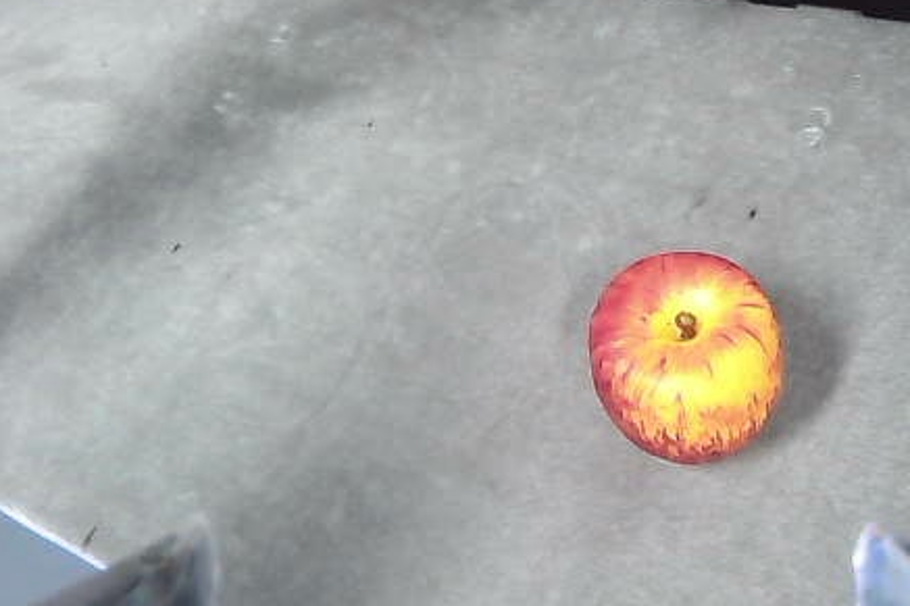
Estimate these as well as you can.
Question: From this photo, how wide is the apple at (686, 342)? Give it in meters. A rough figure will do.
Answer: About 0.07 m, judging by the image.

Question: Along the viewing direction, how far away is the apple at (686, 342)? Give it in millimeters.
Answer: Somewhere near 319 mm.

